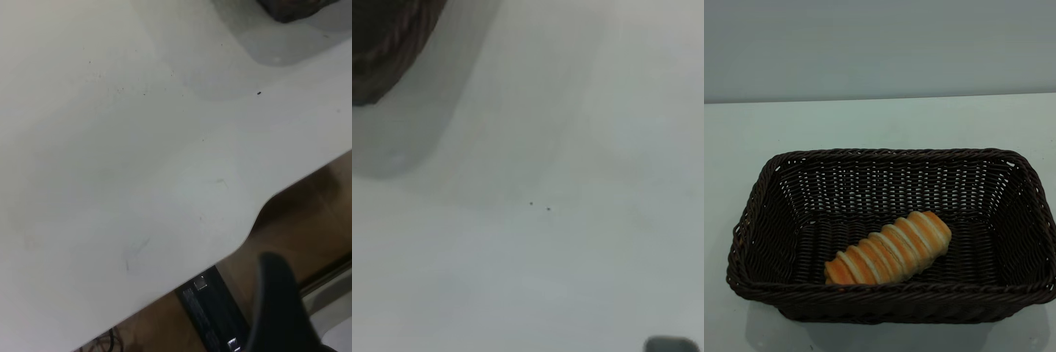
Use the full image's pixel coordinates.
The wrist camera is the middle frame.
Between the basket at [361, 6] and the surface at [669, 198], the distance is 203 mm.
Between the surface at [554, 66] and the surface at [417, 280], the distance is 148 mm.
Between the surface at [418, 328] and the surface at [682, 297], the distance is 136 mm.
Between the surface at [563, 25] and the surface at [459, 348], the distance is 200 mm.
